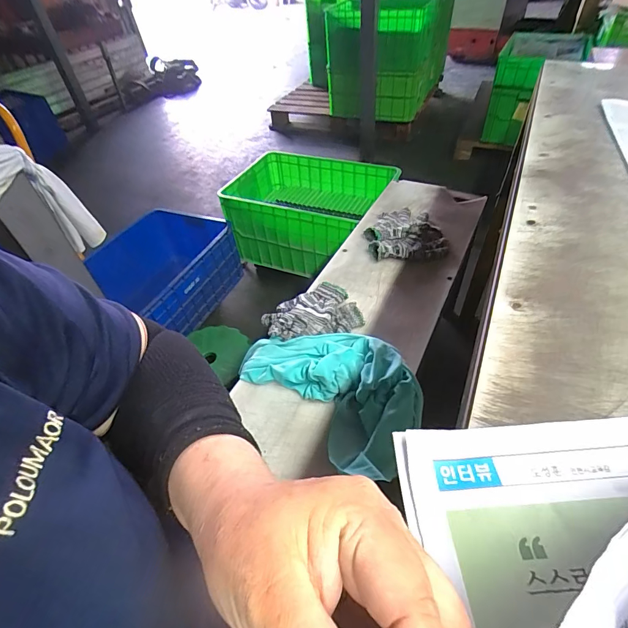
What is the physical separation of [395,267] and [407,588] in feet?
2.854

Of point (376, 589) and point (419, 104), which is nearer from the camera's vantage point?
point (376, 589)

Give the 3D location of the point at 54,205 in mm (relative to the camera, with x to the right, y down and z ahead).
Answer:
(-457, -191, 659)

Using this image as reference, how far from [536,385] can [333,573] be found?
0.745ft

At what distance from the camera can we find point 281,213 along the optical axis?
136.5cm

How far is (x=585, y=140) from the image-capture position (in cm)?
56.6

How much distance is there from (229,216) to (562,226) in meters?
1.282

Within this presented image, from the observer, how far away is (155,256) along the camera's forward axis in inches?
69.84

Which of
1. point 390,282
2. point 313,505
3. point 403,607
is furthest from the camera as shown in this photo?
point 390,282

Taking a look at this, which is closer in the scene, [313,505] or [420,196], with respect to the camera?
[313,505]

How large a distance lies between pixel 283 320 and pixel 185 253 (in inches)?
43.39

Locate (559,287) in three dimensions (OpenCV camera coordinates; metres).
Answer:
(0.233, -0.025, 0.355)

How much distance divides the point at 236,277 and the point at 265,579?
61.13 inches

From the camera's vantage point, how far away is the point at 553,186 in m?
0.480

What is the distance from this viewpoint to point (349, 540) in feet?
0.425

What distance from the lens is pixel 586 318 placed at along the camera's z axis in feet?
1.074

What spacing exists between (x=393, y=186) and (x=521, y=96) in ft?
4.337

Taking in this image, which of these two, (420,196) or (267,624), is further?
(420,196)

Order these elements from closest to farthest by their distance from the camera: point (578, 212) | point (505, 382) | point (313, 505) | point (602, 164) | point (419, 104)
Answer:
point (313, 505) → point (505, 382) → point (578, 212) → point (602, 164) → point (419, 104)

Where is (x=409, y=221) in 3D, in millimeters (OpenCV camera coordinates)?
(271, -261, 1059)

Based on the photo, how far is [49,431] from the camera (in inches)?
6.80

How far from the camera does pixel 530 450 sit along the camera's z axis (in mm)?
250

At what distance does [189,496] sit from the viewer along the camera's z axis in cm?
18.6
